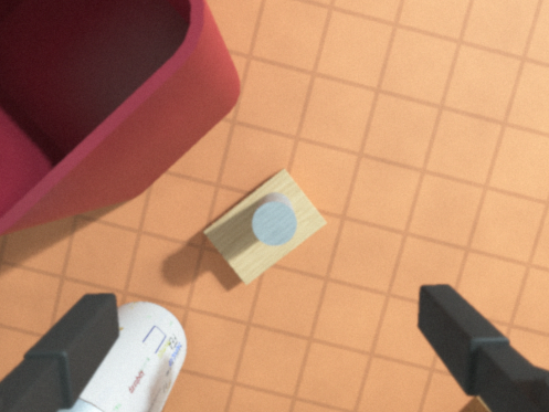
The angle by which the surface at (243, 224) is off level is 0°.
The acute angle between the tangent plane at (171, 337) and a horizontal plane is 90°.
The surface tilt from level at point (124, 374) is 90°.
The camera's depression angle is 83°.
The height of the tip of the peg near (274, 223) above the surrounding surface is 59 millimetres.
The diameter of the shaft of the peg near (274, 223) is 24 millimetres.
